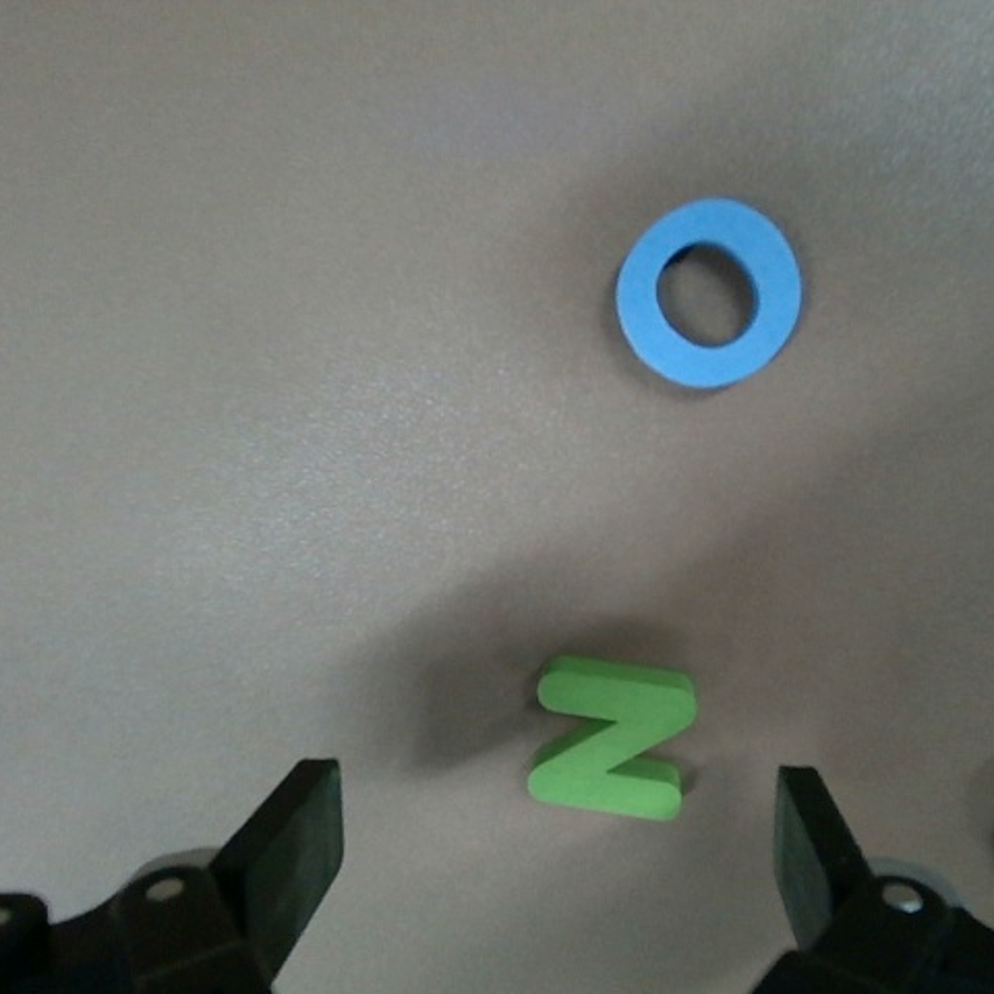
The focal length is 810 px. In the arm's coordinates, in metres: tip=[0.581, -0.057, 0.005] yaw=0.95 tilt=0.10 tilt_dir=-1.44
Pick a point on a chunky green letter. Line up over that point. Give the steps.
Chunky green letter: pixel (636, 705)
Going straight down, the gripper lands at: (559, 805)
Gap right in the image: about 0.017 m
Gap up in the image: about 0.022 m
Image right, in the arm's axes = (cos(yaw), sin(yaw)) = (cos(0.95), sin(0.95)) = (0.582, 0.813)
Image up, in the arm's axes = (-sin(yaw), cos(yaw)) = (-0.813, 0.582)
Move = gap right * image right + gap up * image up = 0.017 * (0.582, 0.813) + 0.022 * (-0.813, 0.582) = (-0.008, 0.027) m
Target = tip + move = (0.581, -0.057) + (-0.008, 0.027) = (0.573, -0.030) m
Length of the move = sqrt((-0.008)^2 + 0.027^2) = 0.028 m
Already lined up (within 0.02 m)? 0.028 >= 0.02, so no
